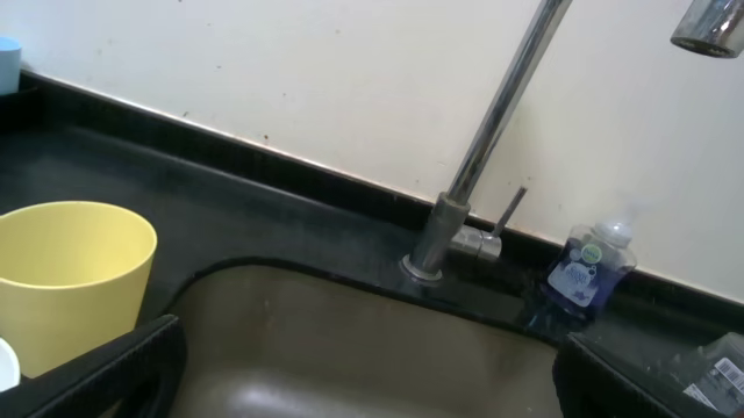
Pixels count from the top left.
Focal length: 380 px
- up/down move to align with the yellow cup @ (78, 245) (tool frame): down 5.7 centimetres
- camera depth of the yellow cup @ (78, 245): 24.3 centimetres
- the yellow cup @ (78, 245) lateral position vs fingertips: left 19.0 centimetres
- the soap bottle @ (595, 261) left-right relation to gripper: right
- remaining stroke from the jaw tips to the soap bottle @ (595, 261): 29.3 centimetres
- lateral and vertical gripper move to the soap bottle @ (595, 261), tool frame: right 25.4 centimetres, then down 18.1 centimetres
